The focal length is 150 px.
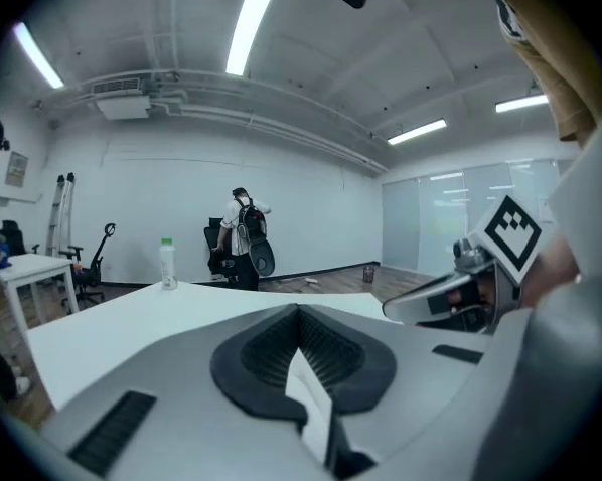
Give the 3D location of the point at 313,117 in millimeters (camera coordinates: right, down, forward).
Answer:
(291, -2656, 2695)

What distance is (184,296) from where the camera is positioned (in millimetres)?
440

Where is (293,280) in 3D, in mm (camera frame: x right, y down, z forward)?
(-148, 796, 2976)

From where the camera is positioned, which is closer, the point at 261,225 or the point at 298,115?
the point at 261,225

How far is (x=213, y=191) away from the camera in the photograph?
88.52 inches

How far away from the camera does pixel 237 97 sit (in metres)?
1.951

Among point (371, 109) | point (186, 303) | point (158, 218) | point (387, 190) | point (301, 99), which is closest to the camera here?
point (186, 303)

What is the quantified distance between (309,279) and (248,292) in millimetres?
2478

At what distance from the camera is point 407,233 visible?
11.828ft

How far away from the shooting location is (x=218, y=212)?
91.54 inches

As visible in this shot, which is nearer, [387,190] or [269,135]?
[269,135]

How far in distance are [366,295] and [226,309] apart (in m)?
0.507

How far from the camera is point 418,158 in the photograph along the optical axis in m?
3.150

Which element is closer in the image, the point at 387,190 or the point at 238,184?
the point at 238,184

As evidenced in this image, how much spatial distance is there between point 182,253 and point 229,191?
1.289m

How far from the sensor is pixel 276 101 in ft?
6.679

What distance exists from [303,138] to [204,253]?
8.957 feet

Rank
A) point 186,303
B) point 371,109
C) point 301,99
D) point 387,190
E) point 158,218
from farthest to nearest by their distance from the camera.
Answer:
point 387,190 → point 371,109 → point 301,99 → point 158,218 → point 186,303

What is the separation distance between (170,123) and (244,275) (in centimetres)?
291.6

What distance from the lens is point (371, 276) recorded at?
9.842 feet

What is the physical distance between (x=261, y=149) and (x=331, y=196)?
1.897 m

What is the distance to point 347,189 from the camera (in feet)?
12.377

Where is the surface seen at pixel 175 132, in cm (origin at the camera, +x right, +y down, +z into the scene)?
(-214.6, -184.0, 176.4)
